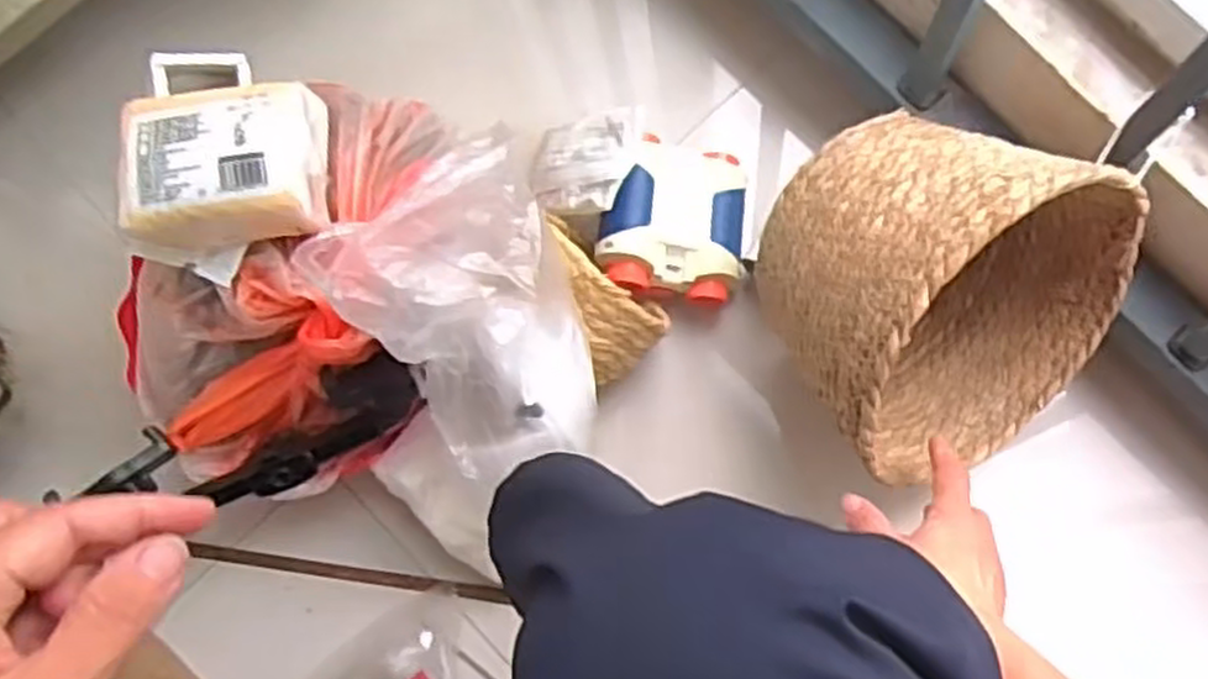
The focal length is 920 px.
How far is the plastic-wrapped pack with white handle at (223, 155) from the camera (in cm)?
56.8
